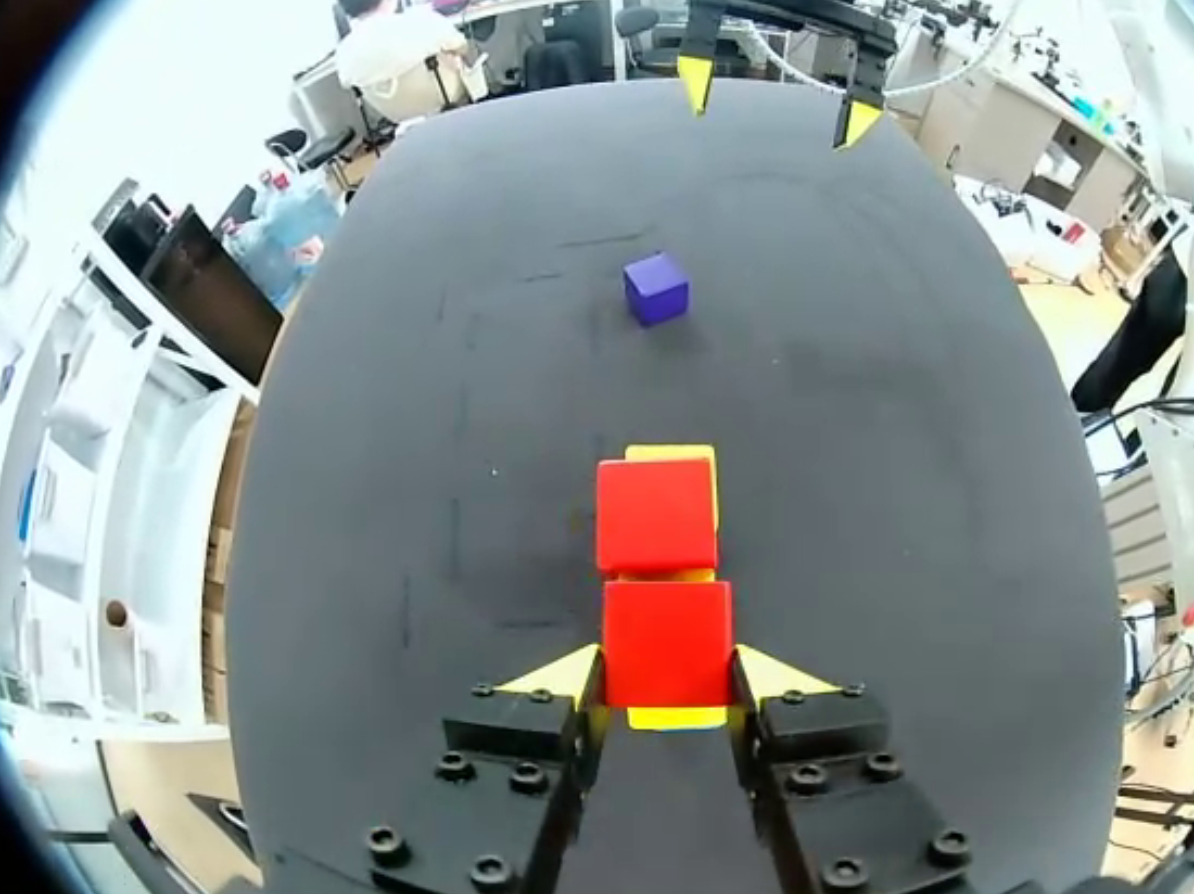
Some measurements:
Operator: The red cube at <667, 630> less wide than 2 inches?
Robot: yes
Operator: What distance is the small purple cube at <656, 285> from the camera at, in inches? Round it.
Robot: 10 inches
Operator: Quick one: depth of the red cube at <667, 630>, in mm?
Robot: 101 millimetres
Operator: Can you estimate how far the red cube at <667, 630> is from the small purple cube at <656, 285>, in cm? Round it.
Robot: 22 centimetres
